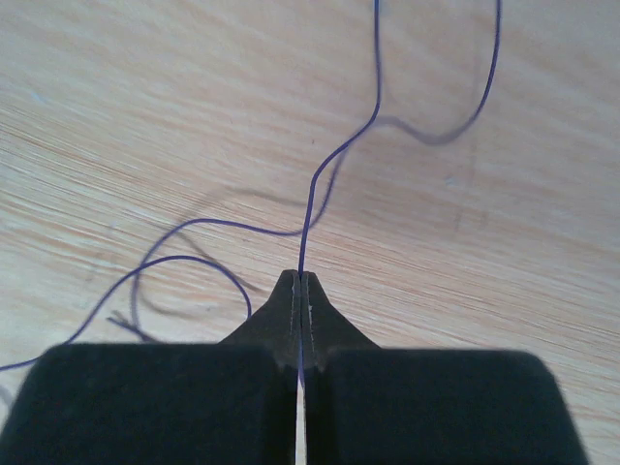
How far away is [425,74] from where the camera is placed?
0.185 metres

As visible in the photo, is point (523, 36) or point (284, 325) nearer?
point (284, 325)

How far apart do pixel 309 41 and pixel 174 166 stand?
90 millimetres

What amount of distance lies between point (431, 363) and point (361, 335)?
54 millimetres

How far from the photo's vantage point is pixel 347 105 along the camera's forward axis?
18.6 centimetres

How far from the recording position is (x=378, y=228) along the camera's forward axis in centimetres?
19.3

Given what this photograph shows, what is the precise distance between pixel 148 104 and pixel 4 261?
0.110m

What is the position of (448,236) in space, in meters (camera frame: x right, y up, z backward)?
(0.069, -0.001, -0.194)

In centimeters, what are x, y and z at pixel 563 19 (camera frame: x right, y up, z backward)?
(12.2, 10.5, -18.3)

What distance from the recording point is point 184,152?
18.8 cm

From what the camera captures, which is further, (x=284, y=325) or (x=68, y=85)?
(x=68, y=85)

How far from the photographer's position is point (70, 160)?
187mm

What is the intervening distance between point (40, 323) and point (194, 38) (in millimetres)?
165

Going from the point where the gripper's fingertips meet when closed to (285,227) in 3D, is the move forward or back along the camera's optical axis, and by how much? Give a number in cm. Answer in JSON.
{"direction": "forward", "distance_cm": 4.4}

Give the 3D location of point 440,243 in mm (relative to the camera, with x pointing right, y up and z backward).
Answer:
(65, -4, -194)

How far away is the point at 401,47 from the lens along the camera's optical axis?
0.603 ft

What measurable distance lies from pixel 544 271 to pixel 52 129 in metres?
0.260

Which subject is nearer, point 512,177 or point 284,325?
point 284,325

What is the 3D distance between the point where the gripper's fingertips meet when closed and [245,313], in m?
0.060

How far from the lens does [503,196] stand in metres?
0.192

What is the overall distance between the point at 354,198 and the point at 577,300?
13.1cm

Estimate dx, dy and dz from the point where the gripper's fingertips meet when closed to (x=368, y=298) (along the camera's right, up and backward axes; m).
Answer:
(0.035, -0.015, -0.048)

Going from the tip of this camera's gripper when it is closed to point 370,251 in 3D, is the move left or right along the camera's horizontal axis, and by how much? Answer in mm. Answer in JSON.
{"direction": "right", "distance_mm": 35}

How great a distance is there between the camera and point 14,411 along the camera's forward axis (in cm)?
3.0

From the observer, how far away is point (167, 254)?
0.193 m
